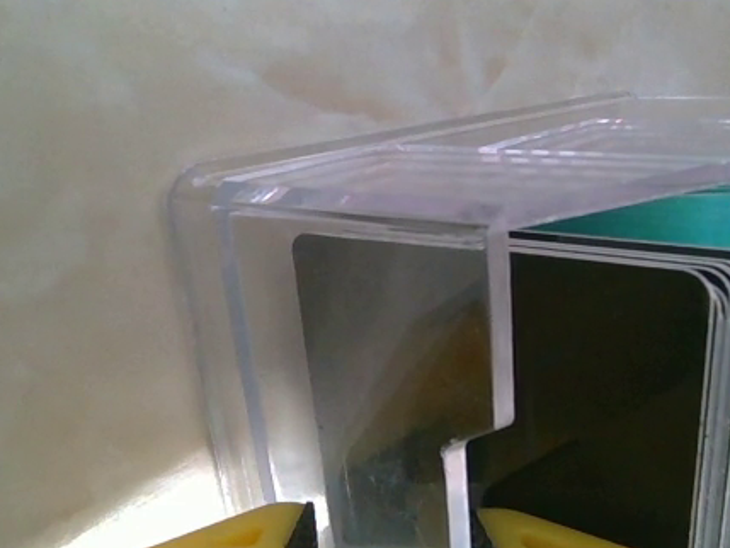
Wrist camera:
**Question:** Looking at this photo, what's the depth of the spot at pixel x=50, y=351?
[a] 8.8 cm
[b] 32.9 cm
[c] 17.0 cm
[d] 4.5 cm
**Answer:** [a] 8.8 cm

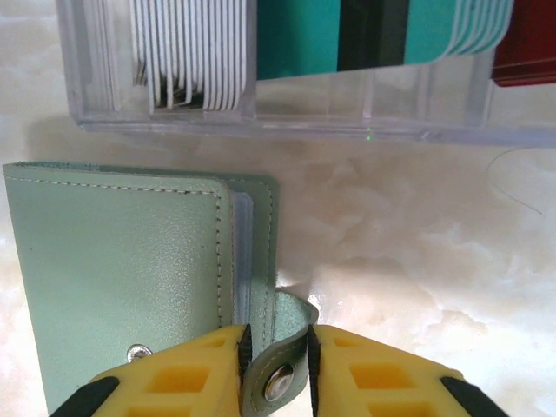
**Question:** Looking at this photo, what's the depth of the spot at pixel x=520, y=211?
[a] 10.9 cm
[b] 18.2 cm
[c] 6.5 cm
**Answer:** [a] 10.9 cm

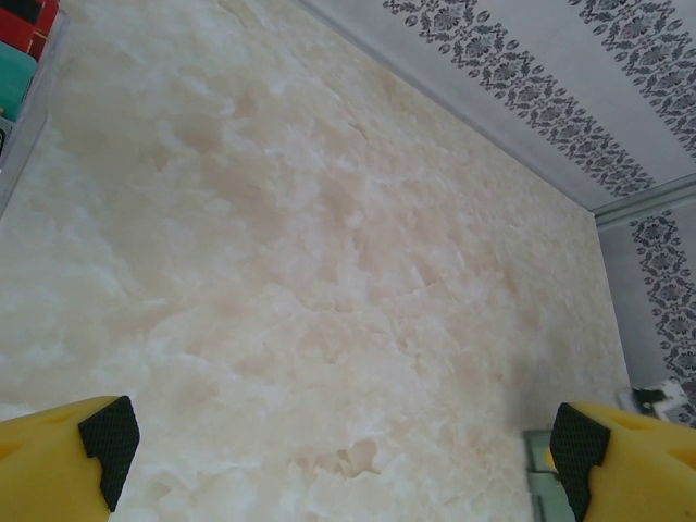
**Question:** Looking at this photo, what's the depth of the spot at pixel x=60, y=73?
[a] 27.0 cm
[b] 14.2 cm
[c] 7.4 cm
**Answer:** [a] 27.0 cm

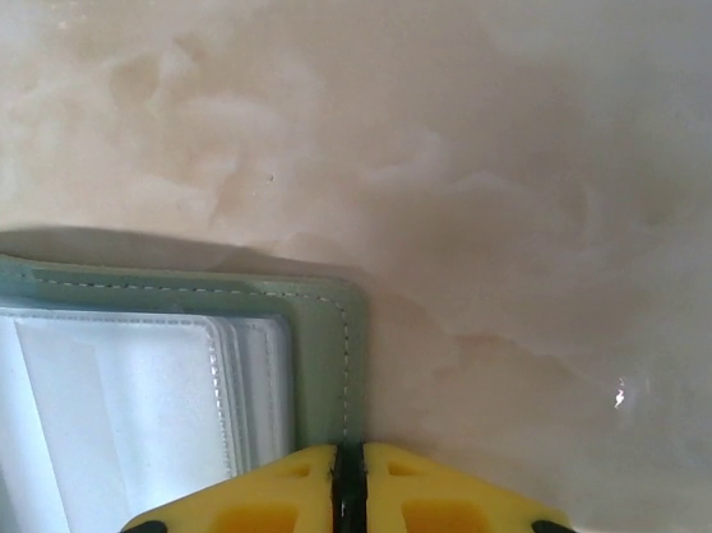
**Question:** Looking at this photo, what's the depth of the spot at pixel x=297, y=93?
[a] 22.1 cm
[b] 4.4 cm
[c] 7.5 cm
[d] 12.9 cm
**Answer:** [c] 7.5 cm

